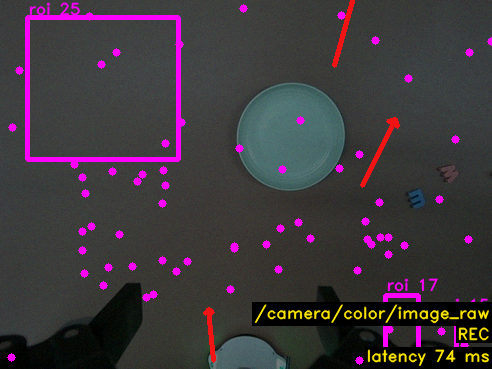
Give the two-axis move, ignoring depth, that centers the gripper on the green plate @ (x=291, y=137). 93mm right; 121mm up
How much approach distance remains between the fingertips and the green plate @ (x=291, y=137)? 423mm
